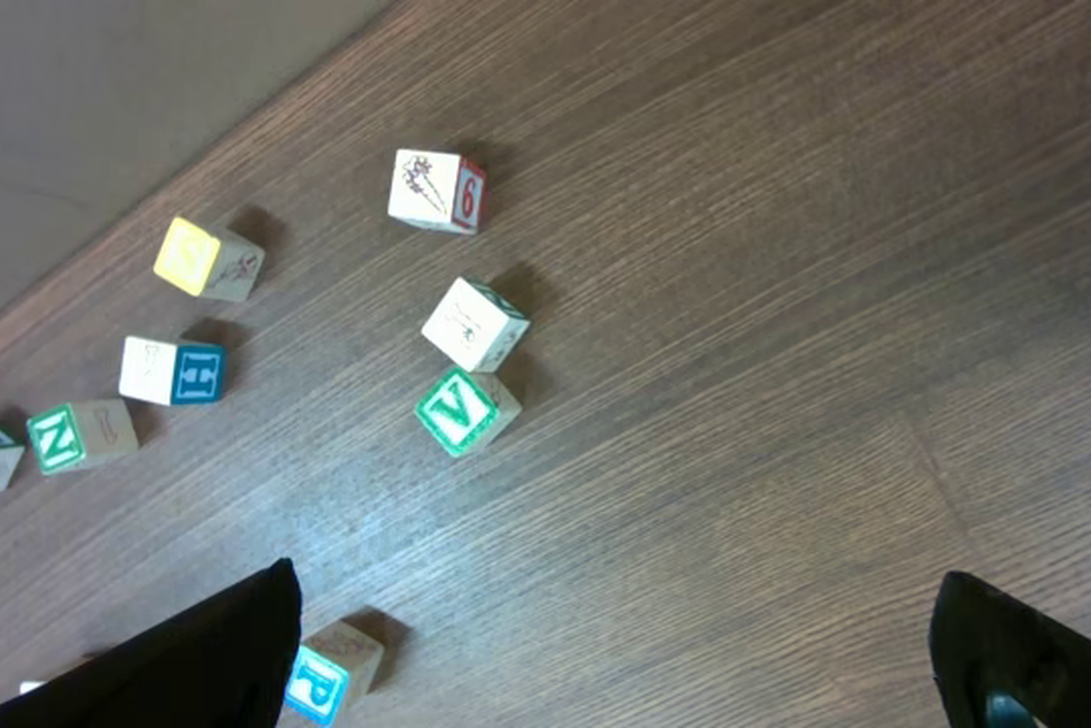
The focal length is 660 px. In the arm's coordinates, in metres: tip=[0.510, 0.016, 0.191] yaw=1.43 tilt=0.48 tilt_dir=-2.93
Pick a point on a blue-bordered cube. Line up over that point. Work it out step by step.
Blue-bordered cube: pixel (170, 373)
Spot straight below the gripper: (699, 451)
Error right in the picture ~ -0.248 m
Error up in the picture ~ 0.033 m
Picture right, in the arm's axes = (cos(yaw), sin(yaw)) = (cos(1.43), sin(1.43)) = (0.140, 0.990)
Picture up, in the arm's axes = (-sin(yaw), cos(yaw)) = (-0.990, 0.140)
Move = error right * picture right + error up * picture up = -0.248 * (0.140, 0.990) + 0.033 * (-0.990, 0.140) = (-0.067, -0.241) m
New position = tip + move = (0.510, 0.016) + (-0.067, -0.241) = (0.443, -0.225) m
Length of the move = sqrt((-0.067)**2 + (-0.241)**2) = 0.250 m
Lined up already (within 0.02 m)? 0.250 >= 0.02, so no
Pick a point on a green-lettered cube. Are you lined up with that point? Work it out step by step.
Green-lettered cube: pixel (467, 407)
Spot straight below the gripper: (699, 451)
Error right in the picture ~ -0.096 m
Error up in the picture ~ 0.020 m
Picture right, in the arm's axes = (cos(yaw), sin(yaw)) = (cos(1.43), sin(1.43)) = (0.140, 0.990)
Picture up, in the arm's axes = (-sin(yaw), cos(yaw)) = (-0.990, 0.140)
Move = error right * picture right + error up * picture up = -0.096 * (0.140, 0.990) + 0.020 * (-0.990, 0.140) = (-0.033, -0.092) m
New position = tip + move = (0.510, 0.016) + (-0.033, -0.092) = (0.477, -0.076) m
Length of the move = sqrt((-0.033)**2 + (-0.092)**2) = 0.098 m
Lined up (within 0.02 m)? 0.098 >= 0.02, so no
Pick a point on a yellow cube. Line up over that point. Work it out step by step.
Yellow cube: pixel (211, 261)
Spot straight below the gripper: (699, 451)
Error right in the picture ~ -0.225 m
Error up in the picture ~ 0.085 m
Picture right, in the arm's axes = (cos(yaw), sin(yaw)) = (cos(1.43), sin(1.43)) = (0.140, 0.990)
Picture up, in the arm's axes = (-sin(yaw), cos(yaw)) = (-0.990, 0.140)
Move = error right * picture right + error up * picture up = -0.225 * (0.140, 0.990) + 0.085 * (-0.990, 0.140) = (-0.116, -0.211) m
New position = tip + move = (0.510, 0.016) + (-0.116, -0.211) = (0.394, -0.195) m
Length of the move = sqrt((-0.116)**2 + (-0.211)**2) = 0.241 m
Lined up already (within 0.02 m)? 0.241 >= 0.02, so no
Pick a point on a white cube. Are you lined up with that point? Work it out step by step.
White cube: pixel (441, 180)
Spot straight below the gripper: (699, 451)
Error right in the picture ~ -0.108 m
Error up in the picture ~ 0.116 m
Picture right, in the arm's axes = (cos(yaw), sin(yaw)) = (cos(1.43), sin(1.43)) = (0.140, 0.990)
Picture up, in the arm's axes = (-sin(yaw), cos(yaw)) = (-0.990, 0.140)
Move = error right * picture right + error up * picture up = -0.108 * (0.140, 0.990) + 0.116 * (-0.990, 0.140) = (-0.130, -0.091) m
New position = tip + move = (0.510, 0.016) + (-0.130, -0.091) = (0.380, -0.075) m
Length of the move = sqrt((-0.130)**2 + (-0.091)**2) = 0.159 m
Lined up (within 0.02 m)? 0.159 >= 0.02, so no
